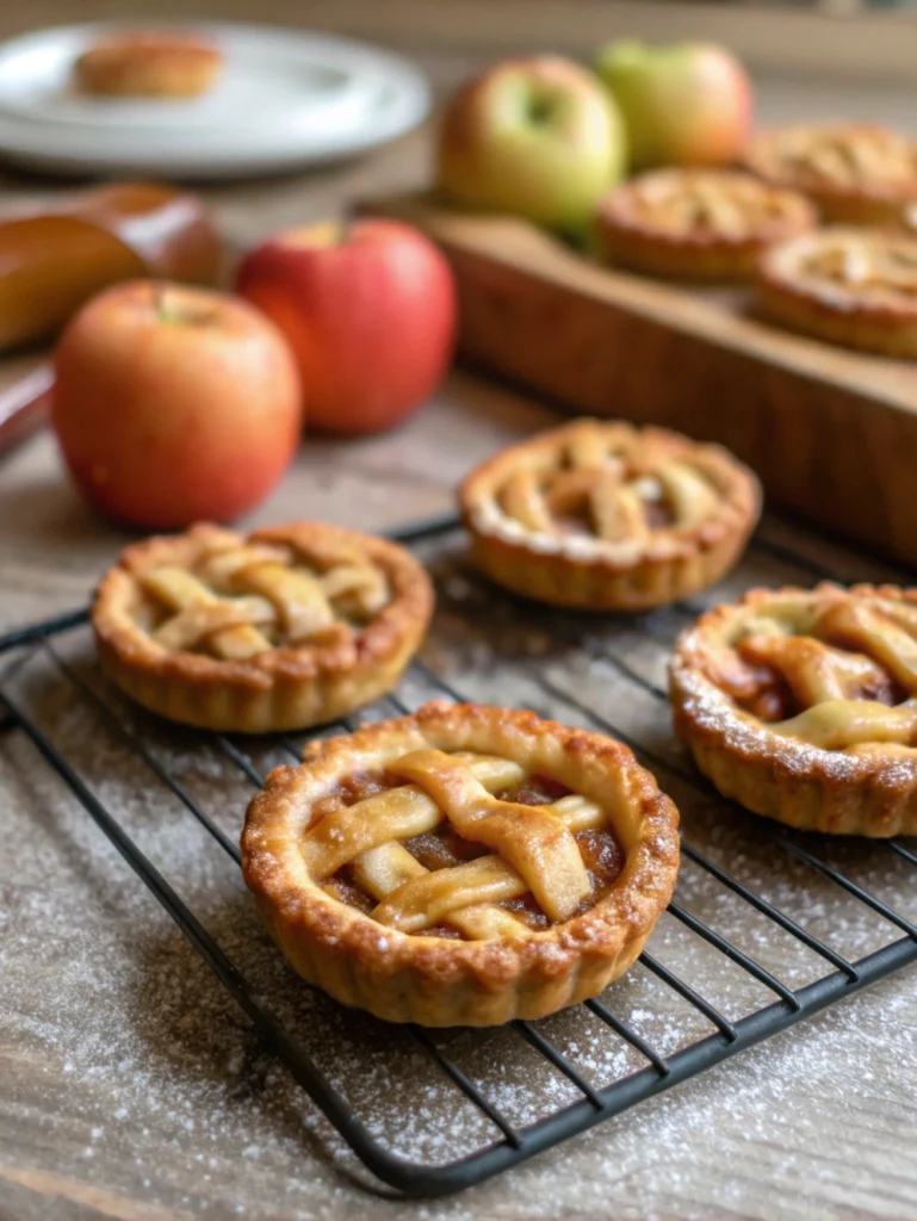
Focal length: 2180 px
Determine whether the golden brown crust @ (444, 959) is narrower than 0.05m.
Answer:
No.
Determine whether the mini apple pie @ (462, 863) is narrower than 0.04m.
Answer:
No.
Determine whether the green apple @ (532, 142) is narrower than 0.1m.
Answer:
Yes.
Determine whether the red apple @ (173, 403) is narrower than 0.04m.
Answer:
No.
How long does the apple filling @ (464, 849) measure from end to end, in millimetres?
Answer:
Around 67mm, longest side.
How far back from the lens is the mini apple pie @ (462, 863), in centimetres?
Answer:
46.2cm or so.
